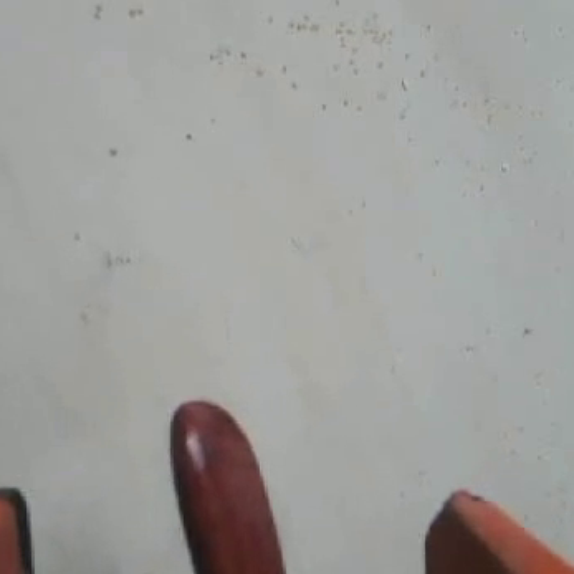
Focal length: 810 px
(1) How far sideways must you move the gripper to be aligned with the dark reddish-brown wooden spoon at (224, 502)?
Solution: left: 0.1 inches
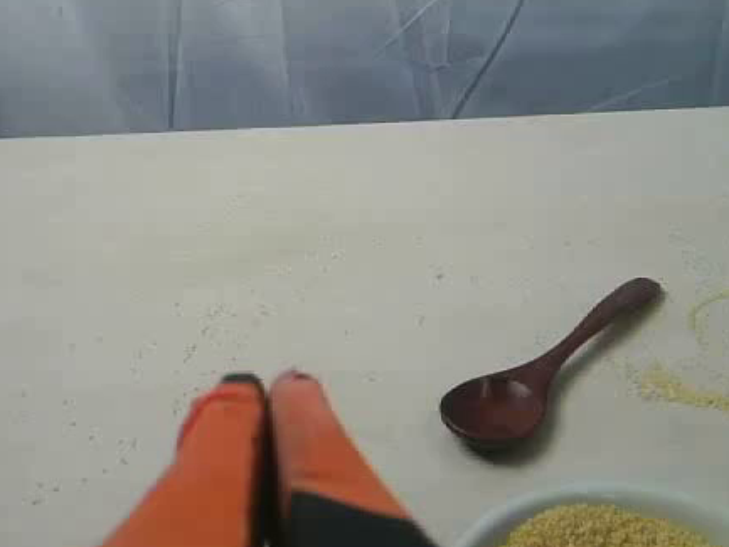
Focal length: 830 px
(2) How far sideways must you move the gripper to be aligned with the spoon handle at (637, 292)?
Solution: right: 7.8 inches
